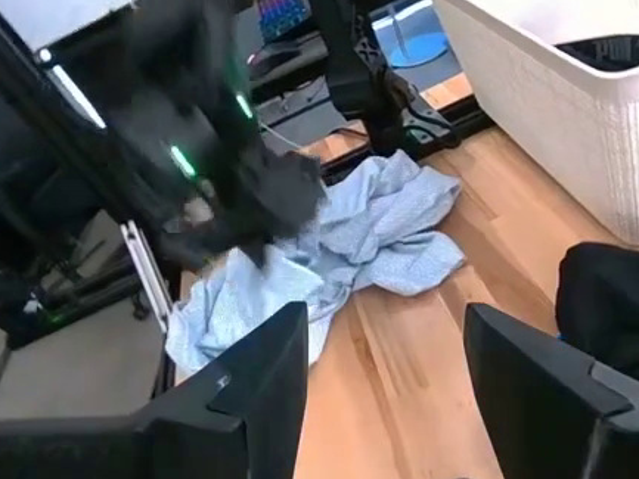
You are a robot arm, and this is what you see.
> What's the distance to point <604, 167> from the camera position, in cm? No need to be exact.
38
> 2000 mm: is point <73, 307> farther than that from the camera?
Nope
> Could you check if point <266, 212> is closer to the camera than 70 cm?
Yep
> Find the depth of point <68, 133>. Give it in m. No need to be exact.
0.57
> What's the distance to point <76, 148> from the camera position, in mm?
584
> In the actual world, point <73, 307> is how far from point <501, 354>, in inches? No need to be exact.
31
